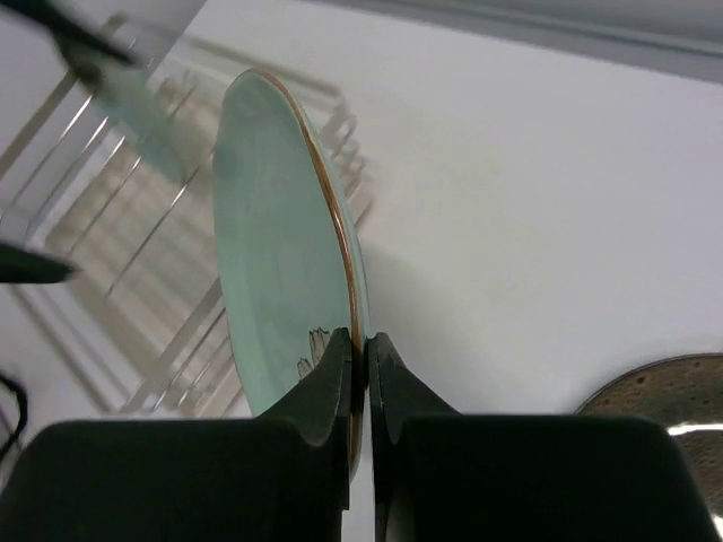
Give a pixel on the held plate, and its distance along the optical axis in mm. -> (125, 260), 546 millimeters
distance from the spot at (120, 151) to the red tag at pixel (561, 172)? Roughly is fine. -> red tag not found
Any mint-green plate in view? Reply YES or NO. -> YES
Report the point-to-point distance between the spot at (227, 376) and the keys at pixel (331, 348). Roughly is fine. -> can't see any keys
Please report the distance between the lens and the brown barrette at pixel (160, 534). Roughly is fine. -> brown barrette not found
